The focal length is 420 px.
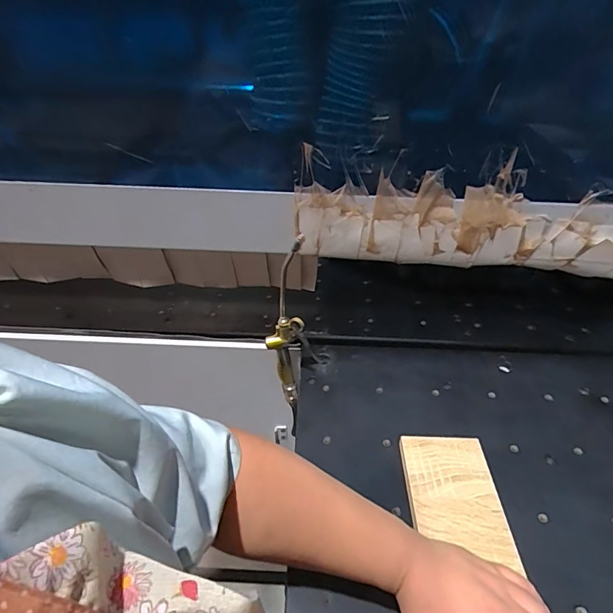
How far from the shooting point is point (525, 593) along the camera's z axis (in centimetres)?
33.9

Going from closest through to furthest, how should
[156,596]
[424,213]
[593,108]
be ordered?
[156,596] → [424,213] → [593,108]

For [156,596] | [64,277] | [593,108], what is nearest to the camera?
[156,596]

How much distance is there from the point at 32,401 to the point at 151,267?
1.360 ft

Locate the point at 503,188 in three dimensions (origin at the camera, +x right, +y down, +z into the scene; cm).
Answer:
(21.8, -13.2, 46.6)

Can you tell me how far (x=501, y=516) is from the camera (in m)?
0.416

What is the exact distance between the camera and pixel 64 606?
158 millimetres

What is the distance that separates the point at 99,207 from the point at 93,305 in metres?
0.233

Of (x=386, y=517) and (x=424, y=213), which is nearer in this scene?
(x=386, y=517)

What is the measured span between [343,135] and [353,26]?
0.560ft

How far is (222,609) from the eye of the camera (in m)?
0.195

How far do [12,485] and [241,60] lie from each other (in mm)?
876

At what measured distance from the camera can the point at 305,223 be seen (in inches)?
19.67

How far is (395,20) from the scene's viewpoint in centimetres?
56.1

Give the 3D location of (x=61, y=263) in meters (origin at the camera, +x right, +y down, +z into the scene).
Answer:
(-0.342, -0.060, 0.587)

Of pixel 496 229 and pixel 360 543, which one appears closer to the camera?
pixel 360 543

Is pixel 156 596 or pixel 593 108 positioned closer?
pixel 156 596

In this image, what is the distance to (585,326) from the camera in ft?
2.211

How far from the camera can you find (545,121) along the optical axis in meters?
0.811

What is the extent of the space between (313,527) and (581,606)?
254 millimetres

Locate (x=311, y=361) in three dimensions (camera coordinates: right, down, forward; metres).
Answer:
(0.008, 0.079, 0.600)

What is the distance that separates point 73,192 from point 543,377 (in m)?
0.657

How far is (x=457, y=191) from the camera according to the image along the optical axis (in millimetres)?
472
